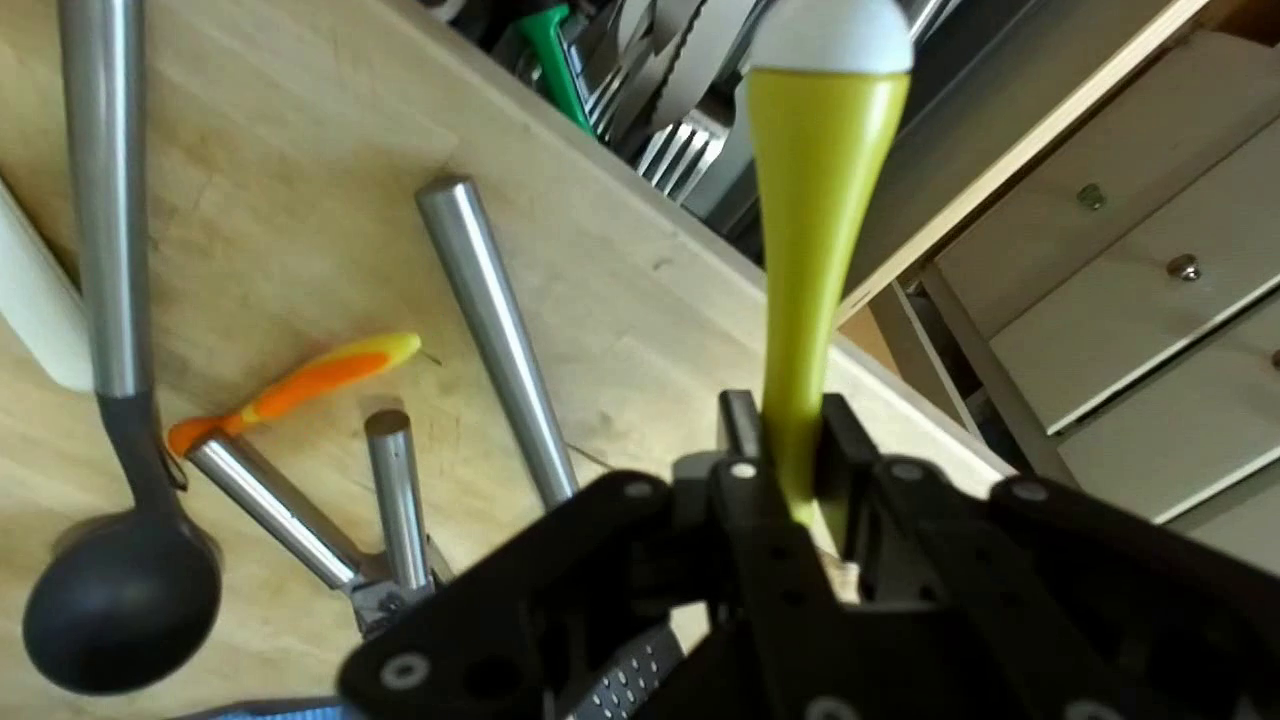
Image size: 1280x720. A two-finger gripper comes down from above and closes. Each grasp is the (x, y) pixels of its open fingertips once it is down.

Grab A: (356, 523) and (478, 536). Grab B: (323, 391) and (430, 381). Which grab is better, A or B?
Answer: A

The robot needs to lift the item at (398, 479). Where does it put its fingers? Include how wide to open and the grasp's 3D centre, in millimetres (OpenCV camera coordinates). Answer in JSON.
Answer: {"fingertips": [[369, 484], [452, 488]], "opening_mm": 39, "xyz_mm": [-112, 59, 350]}

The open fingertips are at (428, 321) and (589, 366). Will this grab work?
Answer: No

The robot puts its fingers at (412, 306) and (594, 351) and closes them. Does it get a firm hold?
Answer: No

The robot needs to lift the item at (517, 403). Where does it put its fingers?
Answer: [[464, 352], [559, 331]]

